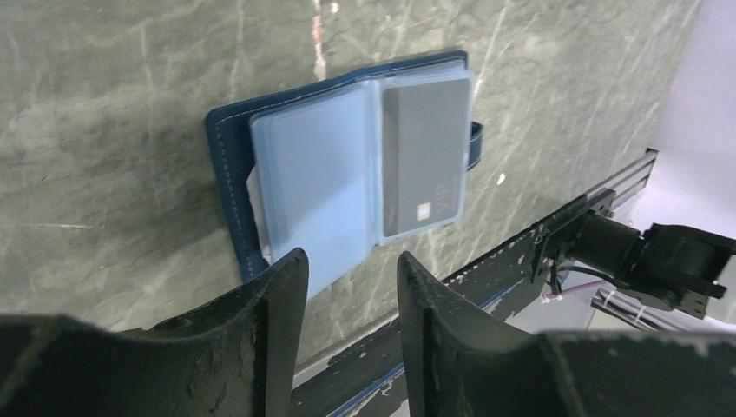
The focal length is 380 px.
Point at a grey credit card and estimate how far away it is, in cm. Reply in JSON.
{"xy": [425, 109], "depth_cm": 19.5}
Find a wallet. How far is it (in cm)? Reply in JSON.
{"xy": [345, 152], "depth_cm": 17.3}
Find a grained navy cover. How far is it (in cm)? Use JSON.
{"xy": [228, 119], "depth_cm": 13.9}
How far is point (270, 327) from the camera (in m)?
0.09
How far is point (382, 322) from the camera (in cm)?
27.3
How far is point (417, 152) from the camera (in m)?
0.20
